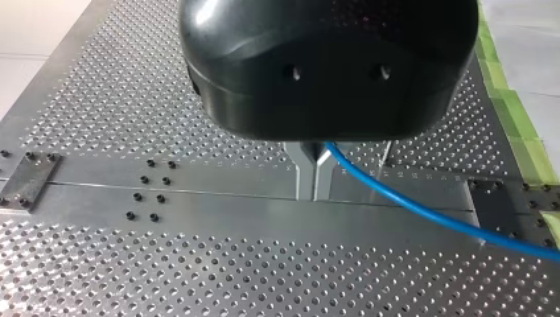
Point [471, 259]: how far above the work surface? Its height is 0.0 centimetres.
